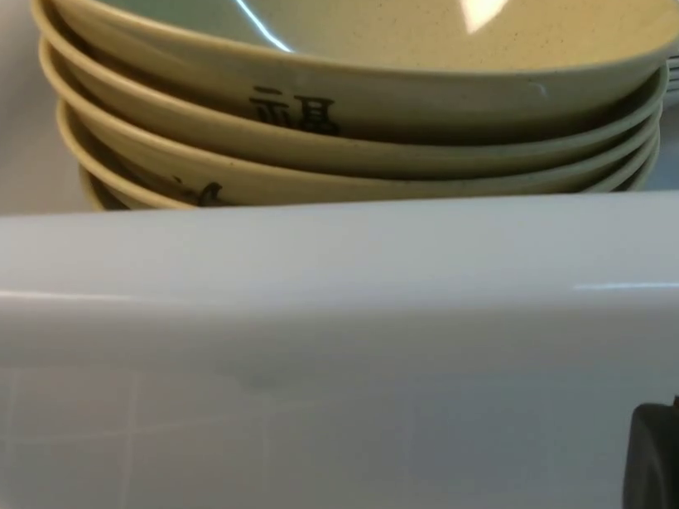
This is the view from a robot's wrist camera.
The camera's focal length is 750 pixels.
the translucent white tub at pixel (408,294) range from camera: 11 cm
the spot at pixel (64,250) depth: 12 cm
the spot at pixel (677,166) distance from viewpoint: 39 cm
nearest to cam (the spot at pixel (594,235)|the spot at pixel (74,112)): the spot at pixel (594,235)
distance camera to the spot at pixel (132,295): 11 cm
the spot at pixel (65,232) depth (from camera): 13 cm
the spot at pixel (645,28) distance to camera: 26 cm
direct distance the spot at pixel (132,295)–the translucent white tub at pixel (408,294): 4 cm
